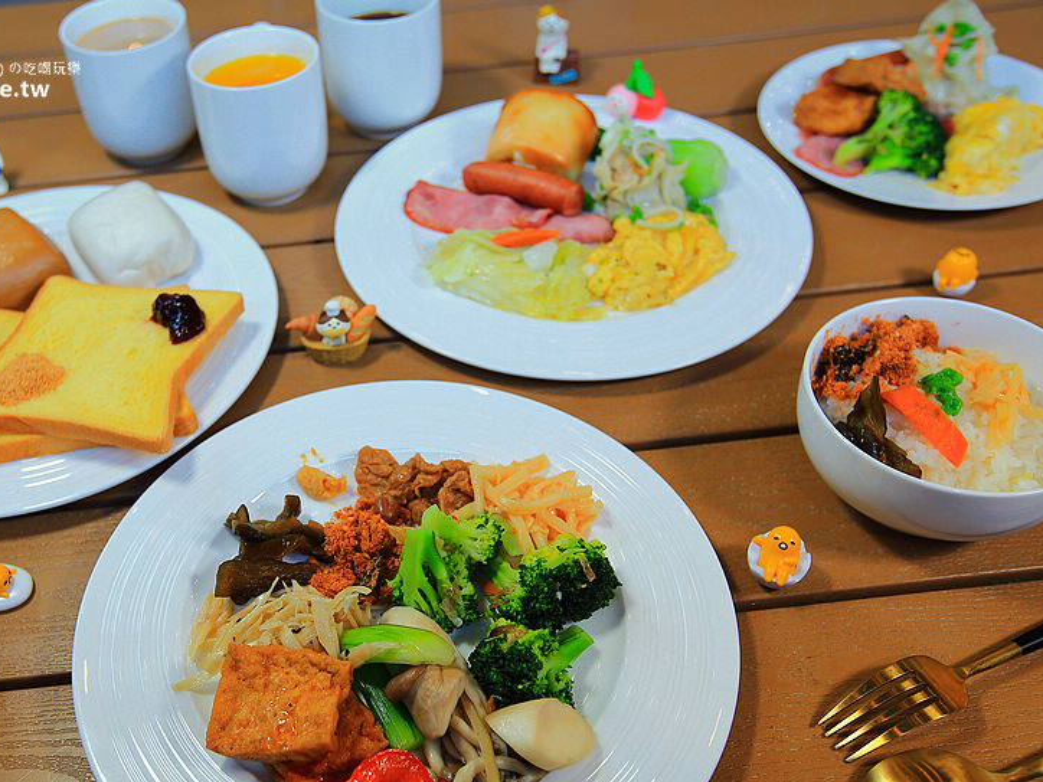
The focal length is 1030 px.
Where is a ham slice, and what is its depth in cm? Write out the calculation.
Location: (494, 213)
Endpoints: (405, 200), (611, 231)
Apparent span = √((611 − 405)² + (231 − 200)²) = 208 px
Actual span ≈ 11.5 cm
Depth = focal length × actual span / apparent span = 1030 × 11.5 / 208 = 56.9 cm
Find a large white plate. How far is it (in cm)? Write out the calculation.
Location: (576, 343)
Endpoints: (339, 248), (806, 274)
Apparent span = √((806 − 339)² + (274 − 248)²) = 468 px
Actual span ≈ 23.8 cm
Depth = focal length × actual span / apparent span = 1030 × 23.8 / 468 = 52.4 cm
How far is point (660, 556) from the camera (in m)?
0.412
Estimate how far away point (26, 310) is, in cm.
52.4
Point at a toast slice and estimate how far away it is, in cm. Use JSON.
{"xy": [91, 367], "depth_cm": 48.4}
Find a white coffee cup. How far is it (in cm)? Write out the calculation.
Location: (261, 115)
Endpoints: (245, 26), (277, 203)
Apparent span = √((277 − 245)² + (203 − 26)²) = 180 px
Actual span ≈ 9.9 cm
Depth = focal length × actual span / apparent span = 1030 × 9.9 / 180 = 56.6 cm
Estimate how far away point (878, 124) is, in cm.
58.0
